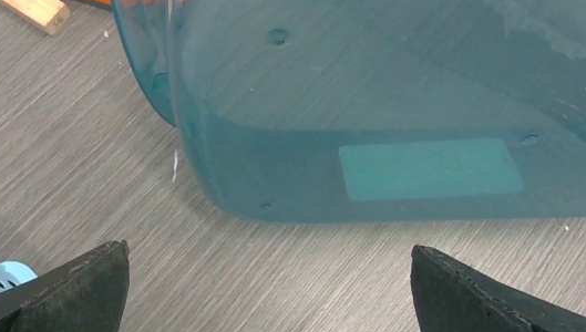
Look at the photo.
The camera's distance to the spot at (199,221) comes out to 0.338 metres.
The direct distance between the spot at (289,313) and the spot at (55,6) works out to 0.289 metres.
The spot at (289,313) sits 0.323 metres from the camera.
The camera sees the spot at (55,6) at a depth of 0.365 metres.
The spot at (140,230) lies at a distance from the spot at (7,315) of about 0.257 metres.
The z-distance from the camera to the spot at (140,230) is 0.333 metres.
